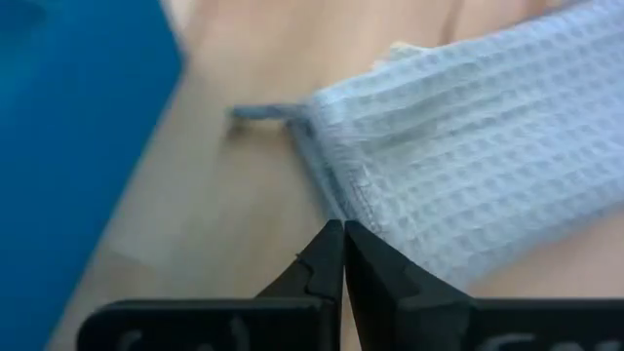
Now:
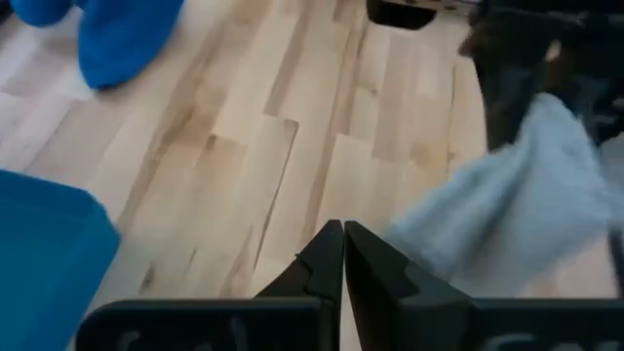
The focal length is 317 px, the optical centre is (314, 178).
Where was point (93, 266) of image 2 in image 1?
[131, 83]
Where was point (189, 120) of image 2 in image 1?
out of view
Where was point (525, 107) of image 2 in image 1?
out of view
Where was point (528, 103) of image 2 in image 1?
out of view
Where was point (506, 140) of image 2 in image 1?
moved
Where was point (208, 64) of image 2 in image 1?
out of view
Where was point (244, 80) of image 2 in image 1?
out of view
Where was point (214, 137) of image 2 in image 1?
out of view
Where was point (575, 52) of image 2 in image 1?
out of view
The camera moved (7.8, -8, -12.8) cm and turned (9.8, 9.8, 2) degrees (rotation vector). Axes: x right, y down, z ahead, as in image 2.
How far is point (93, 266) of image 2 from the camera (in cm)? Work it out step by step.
In image 1: (131, 83)
Lens distortion: small
Without the rotation = (131, 83) rotated by (-9.8, -9.8, -2) degrees = (56, 140)
Disparity in y = 140 − 266 = -126 px
Pixels from centre = 140 − 178 = -38 px
Depth = (focal length × move down − pixels from centre × move ahead) ÷ disparity = (317 × (-8) − (-38) × (-12.8)) ÷ (-126) = (-2536 − 486.4) ÷ (-126) = -3022.4 ÷ (-126) = 24.0 cm
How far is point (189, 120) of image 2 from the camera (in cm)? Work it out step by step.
In image 1: out of view, so can't triangulate
Estimated depth ≈ 33.8 cm
